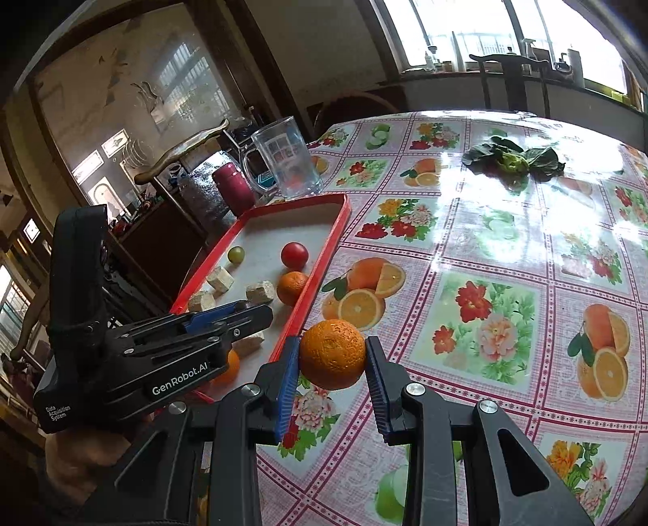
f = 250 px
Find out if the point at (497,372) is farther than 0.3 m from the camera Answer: Nope.
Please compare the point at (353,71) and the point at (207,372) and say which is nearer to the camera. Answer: point at (207,372)
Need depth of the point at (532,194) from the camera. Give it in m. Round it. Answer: 0.24
